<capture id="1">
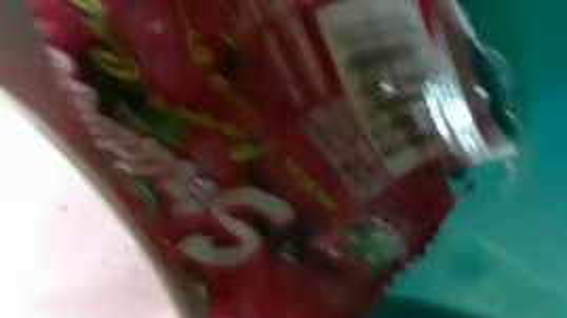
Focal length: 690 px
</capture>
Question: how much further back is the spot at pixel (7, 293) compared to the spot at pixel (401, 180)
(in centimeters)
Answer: Approximately 5.7 centimeters.

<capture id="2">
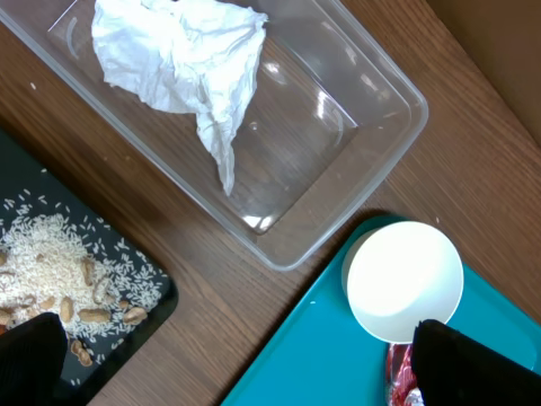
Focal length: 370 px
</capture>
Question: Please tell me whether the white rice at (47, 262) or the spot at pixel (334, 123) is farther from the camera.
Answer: The spot at pixel (334, 123).

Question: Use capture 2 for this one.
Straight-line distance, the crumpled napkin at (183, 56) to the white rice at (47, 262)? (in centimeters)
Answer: Approximately 23.2 centimeters.

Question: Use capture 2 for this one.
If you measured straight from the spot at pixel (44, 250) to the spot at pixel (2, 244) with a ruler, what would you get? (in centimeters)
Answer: Approximately 3.9 centimeters.

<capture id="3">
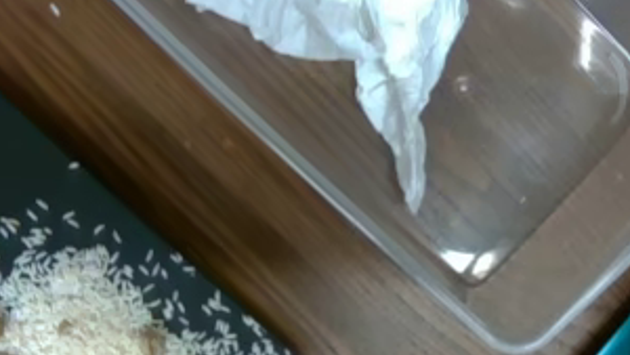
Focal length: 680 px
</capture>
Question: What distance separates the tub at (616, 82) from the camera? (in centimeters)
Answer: Approximately 36.8 centimeters.

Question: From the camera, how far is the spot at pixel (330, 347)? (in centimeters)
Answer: Approximately 37.5 centimeters.

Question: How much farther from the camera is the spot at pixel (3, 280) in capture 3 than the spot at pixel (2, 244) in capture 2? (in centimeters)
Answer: 5.4 centimeters.

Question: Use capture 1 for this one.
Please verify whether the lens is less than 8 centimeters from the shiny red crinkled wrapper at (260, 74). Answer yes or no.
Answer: No.

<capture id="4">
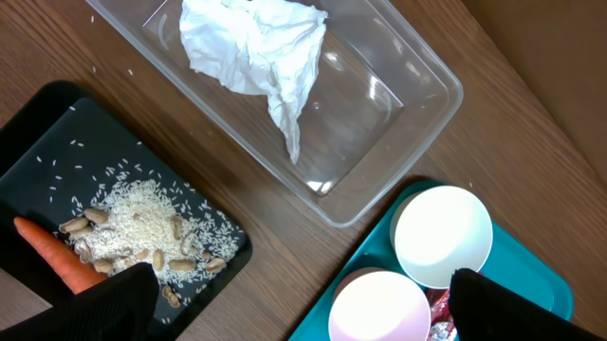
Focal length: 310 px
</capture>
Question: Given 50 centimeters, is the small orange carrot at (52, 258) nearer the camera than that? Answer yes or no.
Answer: Yes.

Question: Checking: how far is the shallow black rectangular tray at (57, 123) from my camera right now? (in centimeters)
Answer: Approximately 33.5 centimeters.

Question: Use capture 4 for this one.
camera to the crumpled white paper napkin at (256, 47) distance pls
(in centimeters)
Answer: Approximately 33.8 centimeters.

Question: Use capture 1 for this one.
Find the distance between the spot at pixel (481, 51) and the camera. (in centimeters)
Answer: Approximately 11.6 centimeters.

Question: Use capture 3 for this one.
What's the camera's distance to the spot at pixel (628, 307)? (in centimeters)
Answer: Approximately 36.5 centimeters.

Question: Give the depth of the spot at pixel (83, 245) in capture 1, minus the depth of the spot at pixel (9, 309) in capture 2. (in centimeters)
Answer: -16.7 centimeters.

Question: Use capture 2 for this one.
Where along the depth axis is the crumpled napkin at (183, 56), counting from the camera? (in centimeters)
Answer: Approximately 33.3 centimeters.

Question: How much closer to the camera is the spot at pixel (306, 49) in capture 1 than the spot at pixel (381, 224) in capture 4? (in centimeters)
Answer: 27.2 centimeters.

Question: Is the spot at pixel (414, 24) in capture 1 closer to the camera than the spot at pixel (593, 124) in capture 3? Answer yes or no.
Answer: Yes.

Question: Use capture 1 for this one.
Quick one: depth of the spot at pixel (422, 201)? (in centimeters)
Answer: Approximately 11.5 centimeters.

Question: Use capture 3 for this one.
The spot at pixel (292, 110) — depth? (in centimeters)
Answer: Approximately 37.7 centimeters.

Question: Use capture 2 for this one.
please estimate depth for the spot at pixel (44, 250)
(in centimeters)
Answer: Approximately 33.2 centimeters.

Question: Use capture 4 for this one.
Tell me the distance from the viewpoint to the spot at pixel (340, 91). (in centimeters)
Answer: Approximately 37.5 centimeters.

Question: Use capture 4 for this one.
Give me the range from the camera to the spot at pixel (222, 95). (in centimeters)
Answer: Approximately 35.8 centimeters.

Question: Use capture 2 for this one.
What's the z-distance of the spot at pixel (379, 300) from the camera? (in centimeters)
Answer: Approximately 38.5 centimeters.

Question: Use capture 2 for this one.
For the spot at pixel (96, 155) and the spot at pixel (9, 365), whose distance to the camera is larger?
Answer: The spot at pixel (96, 155).

